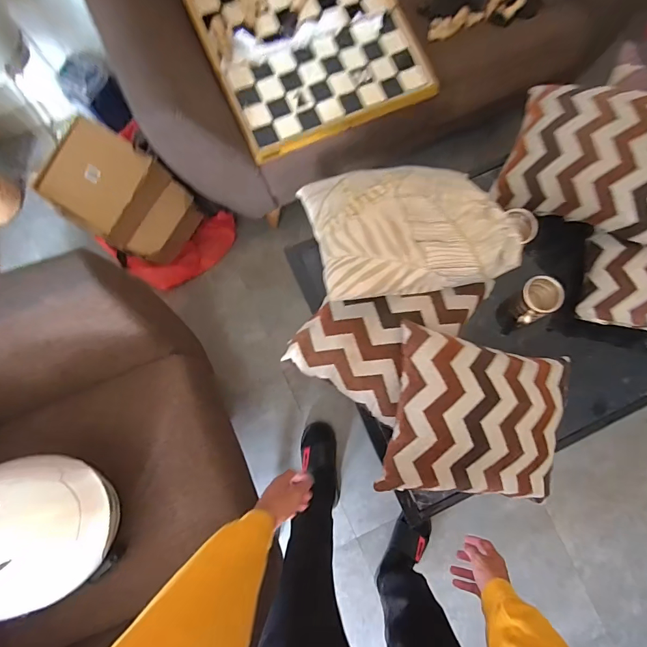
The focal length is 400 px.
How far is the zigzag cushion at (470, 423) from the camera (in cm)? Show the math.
Opposite edges: (395, 415), (556, 445)
Actual span ≈ 29.5 cm
Apparent span = √((556 − 395)² + (445 − 415)²) = 164 px
Depth = focal length × actual span ÷ apparent span = 400 × 29.5 ÷ 164 = 72.0 cm
